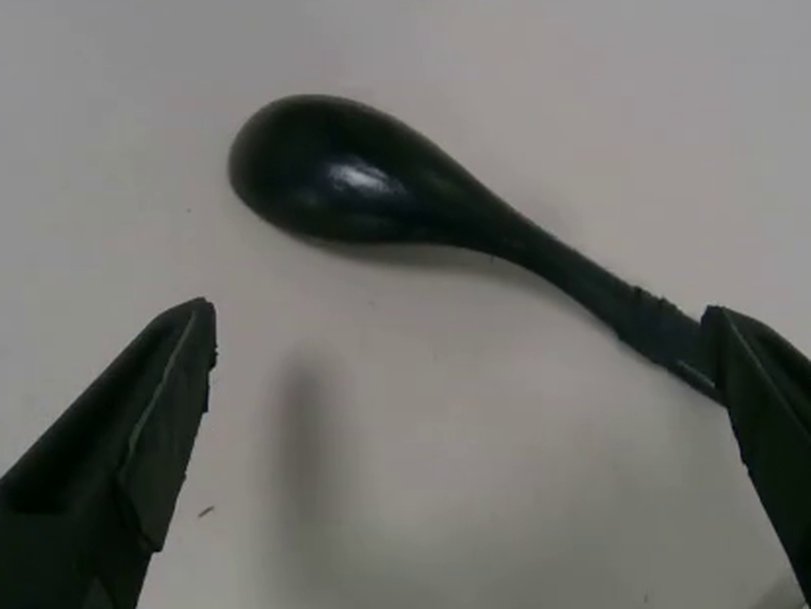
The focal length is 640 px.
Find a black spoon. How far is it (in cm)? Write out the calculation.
Location: (340, 173)
Edges: (240, 133), (673, 304)
Span in pixels = sqrt((673 - 240)^2 + (304 - 133)^2) = 466 px
True span: about 12.9 cm
Distance = focal length * true span / span in pixels = 640 * 12.9 / 466 = 17.7 cm
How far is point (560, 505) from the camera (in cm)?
17.6
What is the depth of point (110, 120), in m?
0.180
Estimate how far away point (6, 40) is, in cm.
18.2
